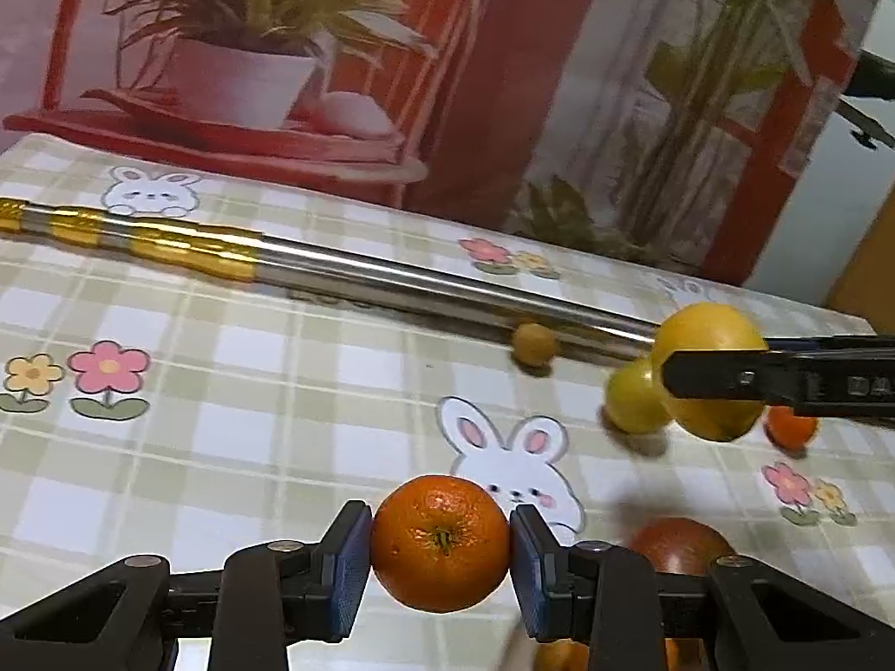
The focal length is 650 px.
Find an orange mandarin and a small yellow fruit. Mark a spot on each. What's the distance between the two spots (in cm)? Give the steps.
Orange mandarin: at (441, 524), depth ≈ 13.8 cm
Small yellow fruit: at (634, 398), depth ≈ 35.7 cm
Offset in the image plane ≈ 11.3 cm
Depth offset = 35.7 - 13.8 = 21.9 cm
Distance = √(offset in the image plane² + depth offset²) = √(11.3² + 21.9²) = 24.6 cm
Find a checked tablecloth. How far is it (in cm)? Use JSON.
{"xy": [103, 515], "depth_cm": 24.1}
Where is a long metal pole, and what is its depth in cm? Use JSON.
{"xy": [363, 276], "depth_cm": 39.8}
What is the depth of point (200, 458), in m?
0.28
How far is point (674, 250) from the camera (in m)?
0.83
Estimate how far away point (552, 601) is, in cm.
10.5
